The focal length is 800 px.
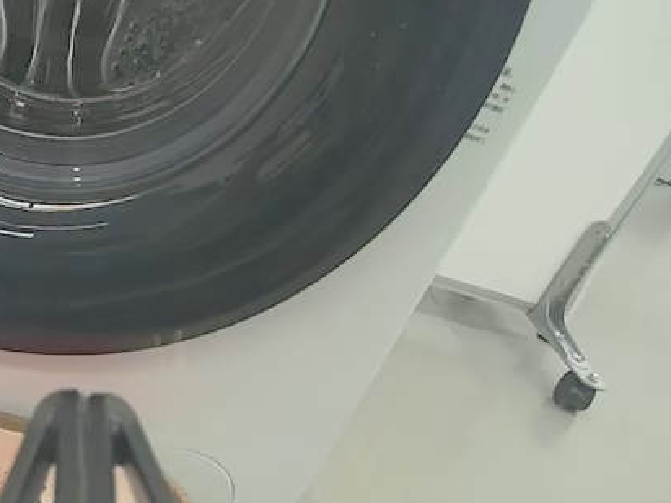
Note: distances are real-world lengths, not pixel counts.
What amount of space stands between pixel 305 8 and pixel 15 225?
20.9 cm

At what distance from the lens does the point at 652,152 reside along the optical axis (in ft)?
4.20

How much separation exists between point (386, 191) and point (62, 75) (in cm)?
21.2

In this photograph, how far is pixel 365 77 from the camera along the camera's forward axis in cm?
48.0

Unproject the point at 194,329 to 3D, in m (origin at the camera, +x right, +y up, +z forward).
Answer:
(-0.085, -0.049, 0.503)

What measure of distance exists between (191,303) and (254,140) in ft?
0.35

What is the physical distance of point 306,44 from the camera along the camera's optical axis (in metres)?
0.48

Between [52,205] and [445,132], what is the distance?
0.23 metres

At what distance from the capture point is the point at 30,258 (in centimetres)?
47.0

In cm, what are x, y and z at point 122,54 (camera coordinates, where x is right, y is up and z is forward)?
(-12.8, 12.4, 49.5)

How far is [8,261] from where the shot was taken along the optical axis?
46.7 cm

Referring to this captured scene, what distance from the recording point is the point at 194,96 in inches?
19.63

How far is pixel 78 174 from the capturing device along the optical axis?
1.637 feet

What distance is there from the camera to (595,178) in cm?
130.0

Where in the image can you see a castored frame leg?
(569, 357)
